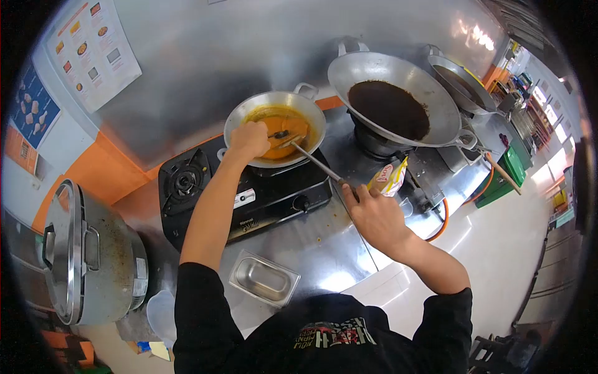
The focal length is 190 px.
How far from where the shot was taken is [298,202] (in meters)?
0.572

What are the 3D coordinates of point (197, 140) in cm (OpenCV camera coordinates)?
(-44.0, -20.4, 74.8)

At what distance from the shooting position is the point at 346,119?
85.9 cm

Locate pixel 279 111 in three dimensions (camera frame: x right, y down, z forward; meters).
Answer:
(-0.059, -0.250, 0.608)

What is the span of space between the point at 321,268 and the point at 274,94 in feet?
1.944

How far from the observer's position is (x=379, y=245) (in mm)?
269

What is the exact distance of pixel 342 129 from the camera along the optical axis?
0.874m

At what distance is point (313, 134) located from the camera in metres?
0.549

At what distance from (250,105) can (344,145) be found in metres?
0.492

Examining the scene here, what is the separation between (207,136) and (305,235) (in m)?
0.598

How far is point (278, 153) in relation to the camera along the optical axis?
1.811 ft

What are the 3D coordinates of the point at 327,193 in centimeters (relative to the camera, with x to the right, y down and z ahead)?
(9.3, 2.3, 58.8)

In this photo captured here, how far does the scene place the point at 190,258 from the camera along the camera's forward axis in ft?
0.839

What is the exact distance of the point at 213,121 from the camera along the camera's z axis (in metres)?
0.773

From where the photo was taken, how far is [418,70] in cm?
57.3
